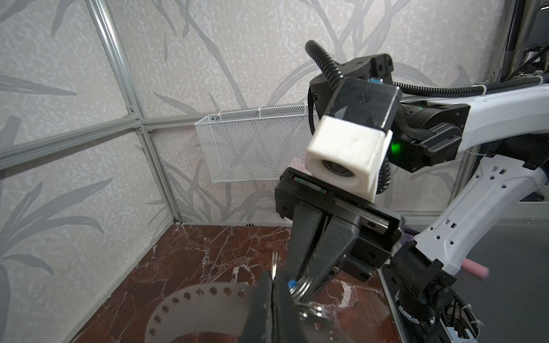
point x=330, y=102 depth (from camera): 3.9 in
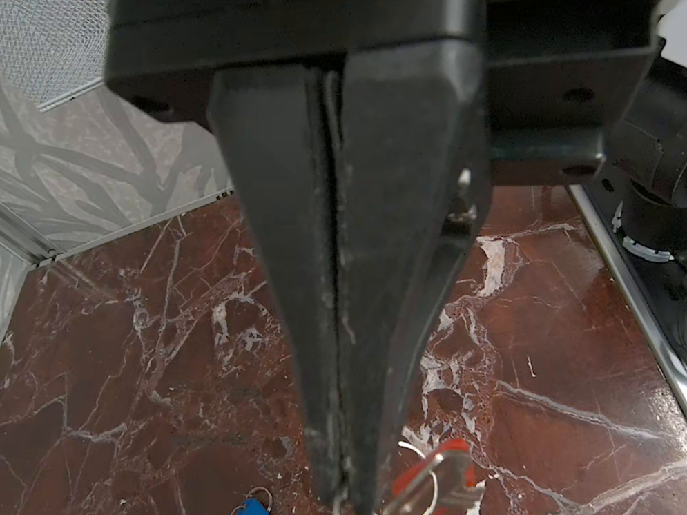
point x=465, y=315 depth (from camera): 15.9 in
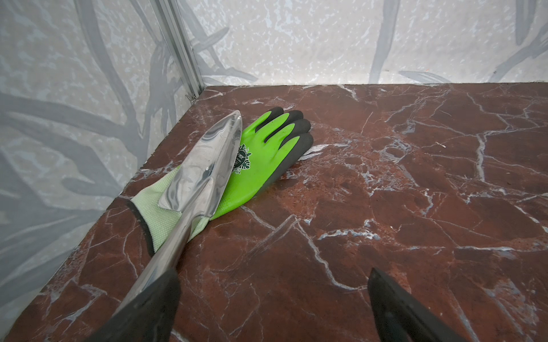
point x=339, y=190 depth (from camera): 8.4 in
